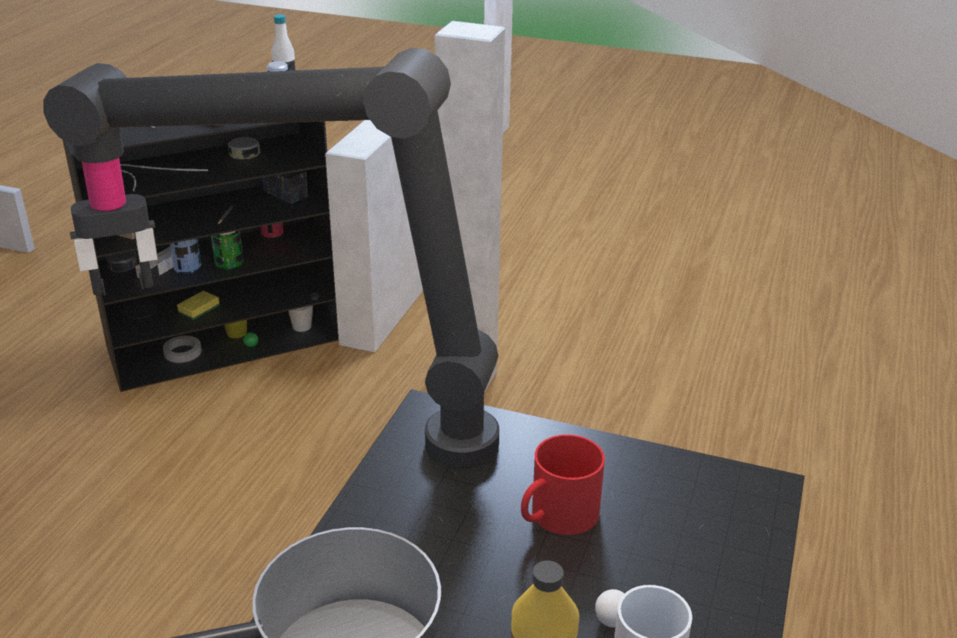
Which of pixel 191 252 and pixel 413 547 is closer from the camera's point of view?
pixel 413 547

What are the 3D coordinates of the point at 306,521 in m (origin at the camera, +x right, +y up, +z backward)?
(-0.413, -0.489, -2.558)

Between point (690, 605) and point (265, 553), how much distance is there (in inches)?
56.01

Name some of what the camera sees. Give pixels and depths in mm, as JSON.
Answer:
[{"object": "ball", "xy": [608, 606], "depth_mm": 1225}]

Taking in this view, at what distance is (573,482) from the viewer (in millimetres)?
1329

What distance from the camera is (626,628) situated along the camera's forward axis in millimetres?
1123

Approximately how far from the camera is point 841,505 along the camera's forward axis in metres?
2.627

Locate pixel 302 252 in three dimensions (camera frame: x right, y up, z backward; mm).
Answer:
(-512, 195, -3092)

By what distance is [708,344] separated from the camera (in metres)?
3.233

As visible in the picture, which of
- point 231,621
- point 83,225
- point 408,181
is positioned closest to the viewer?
point 408,181

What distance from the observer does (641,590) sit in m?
1.174

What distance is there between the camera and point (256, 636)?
1.093m

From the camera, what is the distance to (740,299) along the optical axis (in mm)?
3458

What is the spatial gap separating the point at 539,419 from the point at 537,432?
0.107 feet

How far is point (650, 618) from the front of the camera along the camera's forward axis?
1199 mm

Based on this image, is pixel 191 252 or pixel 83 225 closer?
pixel 83 225

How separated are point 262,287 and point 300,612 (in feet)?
6.718

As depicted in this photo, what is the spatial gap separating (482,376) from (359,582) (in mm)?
317
